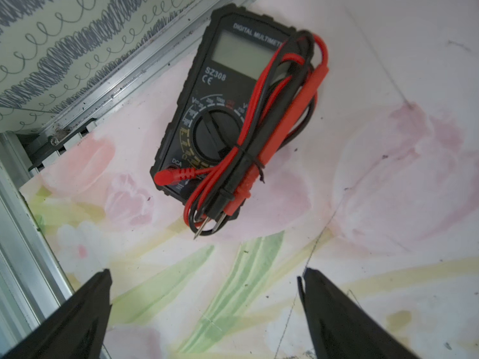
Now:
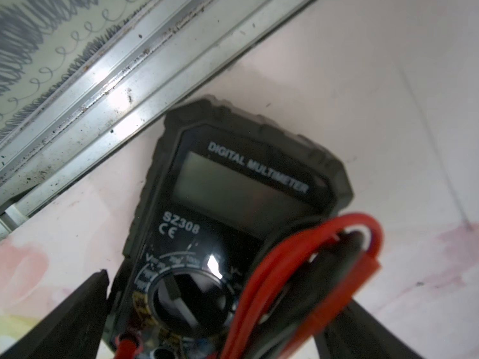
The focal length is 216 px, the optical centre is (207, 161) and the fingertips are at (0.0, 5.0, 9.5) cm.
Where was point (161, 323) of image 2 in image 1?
[196, 154]
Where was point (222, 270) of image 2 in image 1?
[238, 107]
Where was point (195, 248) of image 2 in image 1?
[222, 91]
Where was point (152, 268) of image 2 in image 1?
[194, 108]
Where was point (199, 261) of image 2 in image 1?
[224, 100]
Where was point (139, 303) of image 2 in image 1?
[183, 137]
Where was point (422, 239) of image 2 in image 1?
[379, 118]
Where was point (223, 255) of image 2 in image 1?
[239, 96]
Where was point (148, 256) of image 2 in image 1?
[193, 99]
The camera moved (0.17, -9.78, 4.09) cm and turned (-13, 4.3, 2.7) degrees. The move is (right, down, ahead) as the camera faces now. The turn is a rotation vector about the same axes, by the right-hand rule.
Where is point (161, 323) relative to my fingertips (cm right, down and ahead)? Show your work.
Match in image 1: (196, 154)
Lens distortion: small
With the camera's turn undone = (196, 154) rotated by (13, -4.3, -2.7) degrees = (177, 104)
Disparity in y = 104 - 323 = -219 px
Pixels from centre = 104 - 161 = -57 px
Depth = (focal length * move down - pixels from centre * move ahead) / disparity = (216 * (-9.78) - (-57) * 4.09) / (-219) = (-2112.48 - (-233.13)) / (-219) = -1879.35 / (-219) = 8.6 cm
Right of the camera ≈ -1.8 cm
Down from the camera ≈ 6.0 cm
From the fingertips = (right, down, depth) - fingertips = (-1.8, 6.0, 8.6) - (0.0, 5.0, 9.5) = (-1.8, 1.0, -0.9) cm
Between the fingers? yes
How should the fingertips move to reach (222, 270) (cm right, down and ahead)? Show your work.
Match in image 1: (238, 107)
Lens distortion: small
With the camera's turn undone = (238, 107) rotated by (13, -4.3, -2.7) degrees = (220, 50)
Disparity in y = 50 - 270 = -220 px
Pixels from centre = 50 - 161 = -111 px
Depth = (focal length * move down - pixels from centre * move ahead) / disparity = (216 * (-9.78) - (-111) * 4.09) / (-220) = (-2112.48 - (-453.99)) / (-220) = -1658.49 / (-220) = 7.5 cm
Right of the camera ≈ 0.5 cm
Down from the camera ≈ 3.6 cm
From the fingertips = (right, down, depth) - fingertips = (0.5, 3.6, 7.5) - (0.0, 5.0, 9.5) = (0.5, -1.4, -2.0) cm
Between the fingers? no
